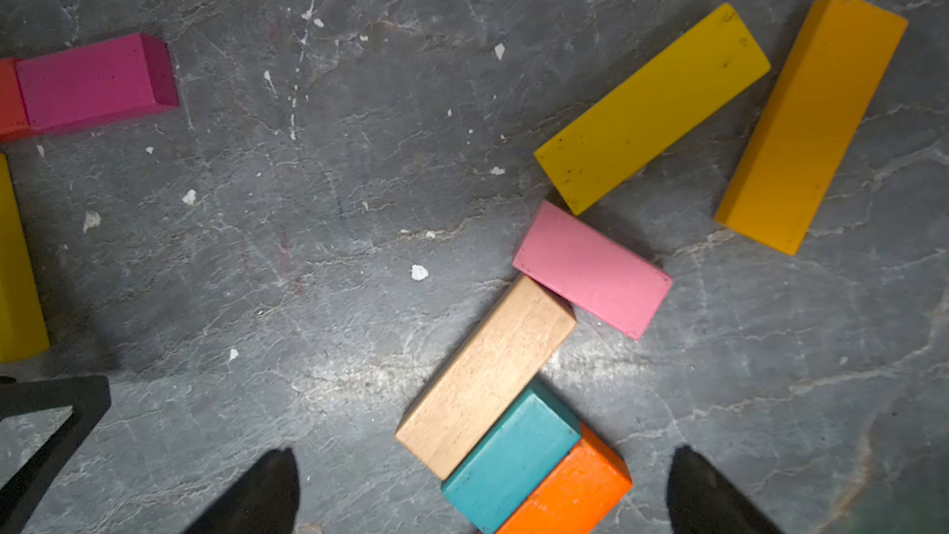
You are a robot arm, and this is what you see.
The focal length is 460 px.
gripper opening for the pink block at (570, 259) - 0.029 meters
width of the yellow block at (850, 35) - 0.033 meters
